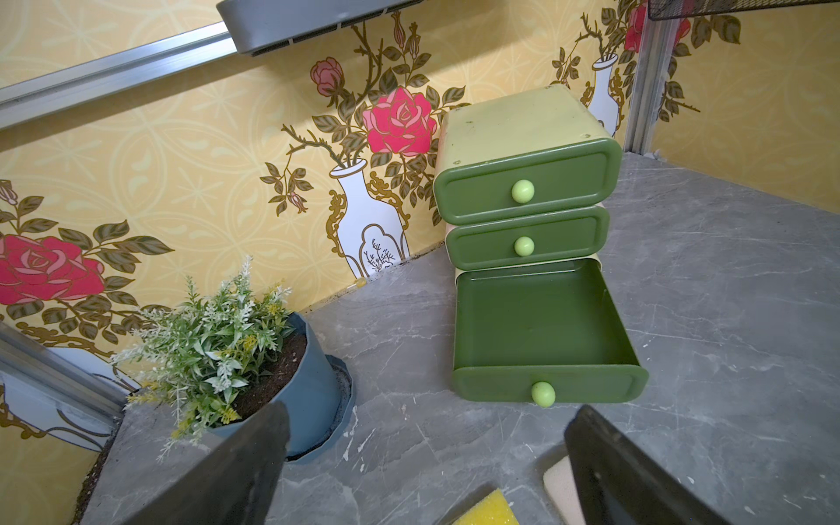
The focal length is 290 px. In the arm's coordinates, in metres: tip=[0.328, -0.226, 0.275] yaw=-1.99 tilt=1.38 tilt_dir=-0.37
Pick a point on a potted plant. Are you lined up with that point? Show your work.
Potted plant: pixel (234, 352)
Going straight down, the gripper lands: below the picture
Gap right in the picture ≈ -0.205 m
Gap up in the picture ≈ 0.121 m
Picture right, in the arm's axes = (cos(yaw), sin(yaw)) = (cos(-1.99), sin(-1.99)) = (-0.407, -0.913)
Picture up, in the arm's axes = (-sin(yaw), cos(yaw)) = (0.913, -0.407)
Move = gap right · picture right + gap up · picture up = -0.205 · (-0.407, -0.913) + 0.121 · (0.913, -0.407) = (0.194, 0.138) m
Goal = tip + move = (0.328, -0.226) + (0.194, 0.138) = (0.522, -0.088) m
Distance to move = √(0.194² + 0.138²) = 0.238 m
Lined up (within 0.02 m)? 0.238 ≥ 0.02, so no
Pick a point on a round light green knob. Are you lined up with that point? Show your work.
Round light green knob: pixel (523, 188)
Going straight down, the gripper lands: below the picture
Gap right in the picture ≈ 0.097 m
Gap up in the picture ≈ 0.250 m
Picture right, in the arm's axes = (cos(yaw), sin(yaw)) = (cos(-1.99), sin(-1.99)) = (-0.407, -0.913)
Picture up, in the arm's axes = (-sin(yaw), cos(yaw)) = (0.913, -0.407)
Move = gap right · picture right + gap up · picture up = 0.097 · (-0.407, -0.913) + 0.250 · (0.913, -0.407) = (0.189, -0.190) m
Goal = tip + move = (0.328, -0.226) + (0.189, -0.190) = (0.517, -0.416) m
Distance to move = √(0.189² + (-0.190)²) = 0.268 m
Lined up (within 0.02 m)? 0.268 ≥ 0.02, so no
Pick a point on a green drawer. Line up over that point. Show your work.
Green drawer: pixel (567, 234)
Going straight down, the gripper lands: below the picture
Gap right in the picture ≈ 0.144 m
Gap up in the picture ≈ 0.243 m
Picture right, in the arm's axes = (cos(yaw), sin(yaw)) = (cos(-1.99), sin(-1.99)) = (-0.407, -0.913)
Picture up, in the arm's axes = (-sin(yaw), cos(yaw)) = (0.913, -0.407)
Move = gap right · picture right + gap up · picture up = 0.144 · (-0.407, -0.913) + 0.243 · (0.913, -0.407) = (0.163, -0.230) m
Goal = tip + move = (0.328, -0.226) + (0.163, -0.230) = (0.491, -0.456) m
Distance to move = √(0.163² + (-0.230)²) = 0.282 m
Lined up to begin with (within 0.02 m)? 0.282 ≥ 0.02, so no
